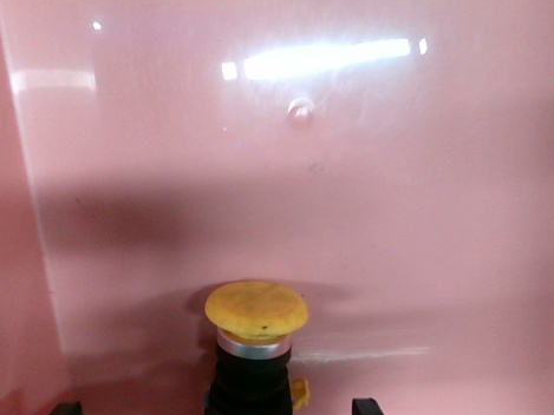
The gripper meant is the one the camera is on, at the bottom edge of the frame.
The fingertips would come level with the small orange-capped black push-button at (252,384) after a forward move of 6 millimetres.
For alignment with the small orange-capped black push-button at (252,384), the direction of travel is right.
